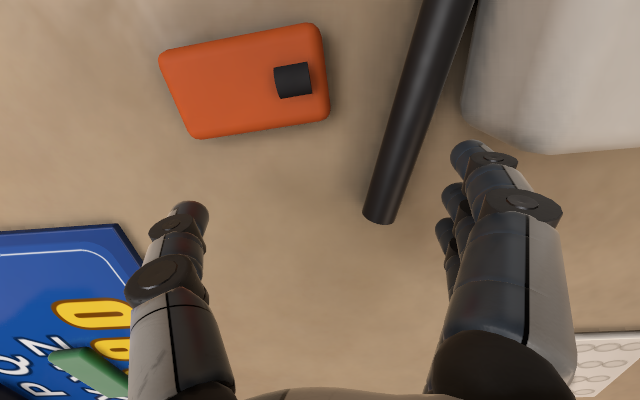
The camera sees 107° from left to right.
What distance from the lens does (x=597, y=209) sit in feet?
0.698

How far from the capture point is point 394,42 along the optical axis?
15.0 centimetres

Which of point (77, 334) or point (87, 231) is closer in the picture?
point (87, 231)

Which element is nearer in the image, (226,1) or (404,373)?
(226,1)

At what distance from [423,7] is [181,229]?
167mm

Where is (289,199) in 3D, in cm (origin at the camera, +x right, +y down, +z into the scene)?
(-2.7, 0.0, 21.1)

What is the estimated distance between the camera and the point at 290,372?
0.377 m

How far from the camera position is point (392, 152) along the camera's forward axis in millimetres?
162

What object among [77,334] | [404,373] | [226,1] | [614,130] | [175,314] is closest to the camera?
[175,314]

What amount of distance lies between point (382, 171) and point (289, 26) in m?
0.105

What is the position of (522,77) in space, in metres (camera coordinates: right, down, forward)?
(0.088, -0.053, 0.105)

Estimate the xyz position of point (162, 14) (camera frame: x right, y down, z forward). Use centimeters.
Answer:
(-9.4, -11.1, 14.4)

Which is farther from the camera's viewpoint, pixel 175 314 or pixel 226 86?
pixel 226 86

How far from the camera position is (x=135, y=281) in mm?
83

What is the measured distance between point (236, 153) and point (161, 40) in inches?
3.21

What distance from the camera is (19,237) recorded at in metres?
0.227

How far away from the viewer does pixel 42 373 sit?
1.217 feet

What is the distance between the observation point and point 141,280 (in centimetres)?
8.3

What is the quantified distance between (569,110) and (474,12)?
0.290 feet

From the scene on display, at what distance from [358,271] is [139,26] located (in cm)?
26.1

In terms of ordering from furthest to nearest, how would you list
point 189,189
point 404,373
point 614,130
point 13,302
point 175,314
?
point 404,373
point 13,302
point 189,189
point 614,130
point 175,314

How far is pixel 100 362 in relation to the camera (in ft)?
1.095
